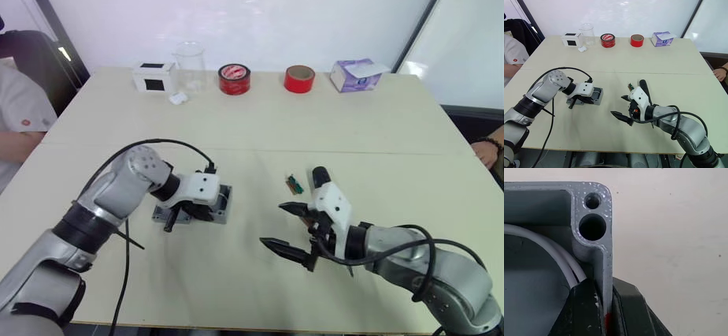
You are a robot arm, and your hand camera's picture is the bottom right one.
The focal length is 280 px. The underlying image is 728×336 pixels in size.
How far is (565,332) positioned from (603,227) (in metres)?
0.030

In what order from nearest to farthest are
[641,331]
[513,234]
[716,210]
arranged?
[641,331] → [513,234] → [716,210]

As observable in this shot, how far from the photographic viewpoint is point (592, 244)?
0.076 m

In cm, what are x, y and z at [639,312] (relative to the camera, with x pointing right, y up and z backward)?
(0.6, -1.5, -7.3)

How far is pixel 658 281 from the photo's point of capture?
116mm

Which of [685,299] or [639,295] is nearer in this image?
[639,295]

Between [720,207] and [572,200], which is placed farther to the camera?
[720,207]

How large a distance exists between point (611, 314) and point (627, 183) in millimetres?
63

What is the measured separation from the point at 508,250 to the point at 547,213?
2.4cm

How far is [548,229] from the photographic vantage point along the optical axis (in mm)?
107

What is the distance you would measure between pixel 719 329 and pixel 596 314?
6.7 cm

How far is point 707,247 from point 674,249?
1.4 centimetres

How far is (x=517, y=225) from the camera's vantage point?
105 mm

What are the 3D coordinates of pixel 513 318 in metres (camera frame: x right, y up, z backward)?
(-0.038, -0.025, -0.101)

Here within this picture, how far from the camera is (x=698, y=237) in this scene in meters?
0.122

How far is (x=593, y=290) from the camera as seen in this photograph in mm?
82

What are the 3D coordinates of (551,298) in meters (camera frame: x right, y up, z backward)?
(-0.024, -0.017, -0.103)

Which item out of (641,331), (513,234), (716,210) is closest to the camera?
(641,331)

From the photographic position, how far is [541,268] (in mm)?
104

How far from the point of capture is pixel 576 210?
0.076 meters

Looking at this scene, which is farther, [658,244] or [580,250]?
[658,244]

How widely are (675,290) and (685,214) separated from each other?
0.031 meters

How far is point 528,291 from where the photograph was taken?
10.2 cm
